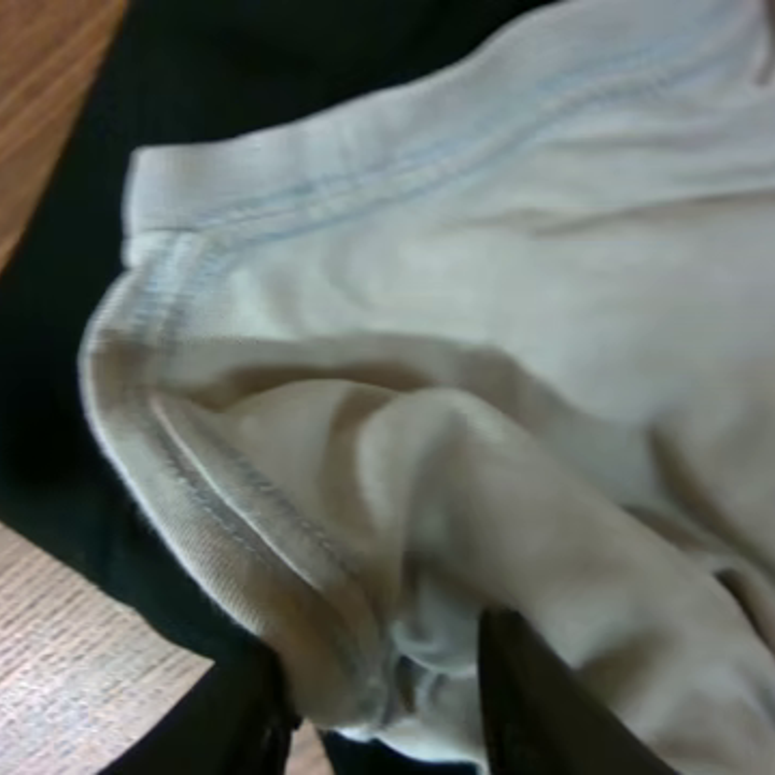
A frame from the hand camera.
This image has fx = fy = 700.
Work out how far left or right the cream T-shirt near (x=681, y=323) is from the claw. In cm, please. right: 4.5 cm
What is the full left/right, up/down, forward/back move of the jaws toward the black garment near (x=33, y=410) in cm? left: 7.4 cm, up: 0.7 cm, forward: 5.6 cm
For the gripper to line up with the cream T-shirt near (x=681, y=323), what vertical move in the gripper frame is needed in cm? up: 3.5 cm
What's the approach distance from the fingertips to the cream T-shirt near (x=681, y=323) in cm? 3.2 cm
